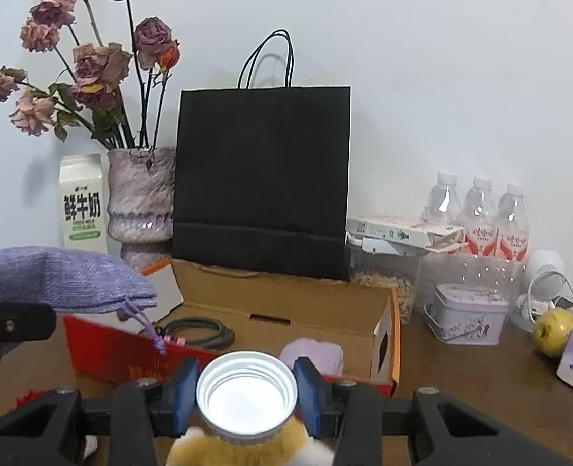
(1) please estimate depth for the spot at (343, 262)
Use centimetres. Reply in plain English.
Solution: The spot at (343, 262) appears at a camera distance of 50.4 cm.
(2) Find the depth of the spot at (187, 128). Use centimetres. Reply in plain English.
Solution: In camera coordinates, the spot at (187, 128) has a depth of 52.5 cm.
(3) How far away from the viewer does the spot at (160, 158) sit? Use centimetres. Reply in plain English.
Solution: The estimated depth of the spot at (160, 158) from the camera is 53.7 cm.
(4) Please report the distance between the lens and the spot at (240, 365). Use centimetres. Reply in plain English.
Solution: The scene depth at the spot at (240, 365) is 12.7 cm.
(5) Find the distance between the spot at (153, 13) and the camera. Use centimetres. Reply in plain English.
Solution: Along the camera's viewing axis, the spot at (153, 13) is 60.1 cm out.
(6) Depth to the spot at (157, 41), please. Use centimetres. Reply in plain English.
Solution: The camera is separated from the spot at (157, 41) by 42.2 cm.
